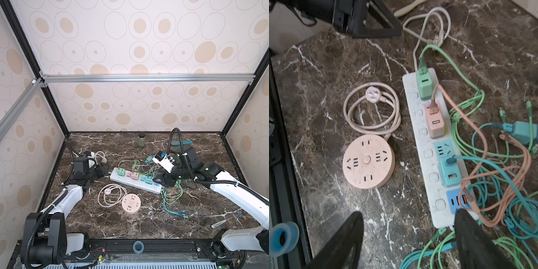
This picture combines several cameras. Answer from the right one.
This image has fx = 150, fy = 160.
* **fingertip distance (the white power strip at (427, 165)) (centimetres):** 19.3
